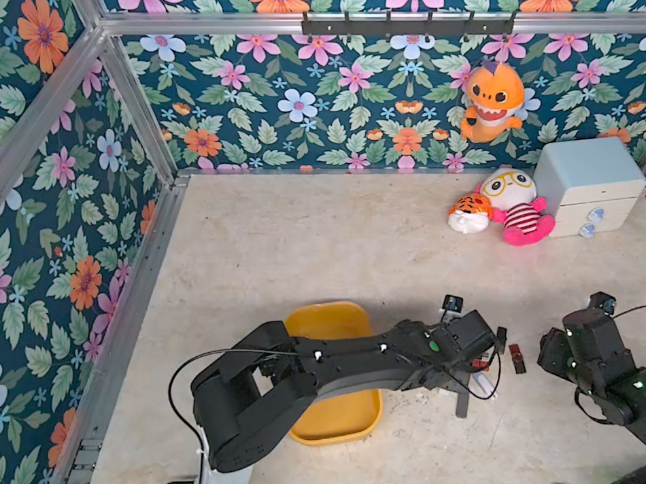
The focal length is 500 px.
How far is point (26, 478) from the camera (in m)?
0.79
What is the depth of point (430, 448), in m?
0.83
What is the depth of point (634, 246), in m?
1.10
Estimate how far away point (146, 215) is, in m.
1.19
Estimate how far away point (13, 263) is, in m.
0.78
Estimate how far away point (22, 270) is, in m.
0.79
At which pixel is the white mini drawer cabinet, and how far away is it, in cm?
(591, 186), 101.5 cm
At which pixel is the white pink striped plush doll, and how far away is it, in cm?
(509, 194), 109.3 cm
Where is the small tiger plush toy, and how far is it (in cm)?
(471, 212), 107.3 cm
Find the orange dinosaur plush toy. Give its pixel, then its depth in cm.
(496, 92), 98.3 cm
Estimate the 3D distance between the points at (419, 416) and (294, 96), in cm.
70.6
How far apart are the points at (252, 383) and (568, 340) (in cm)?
43.0
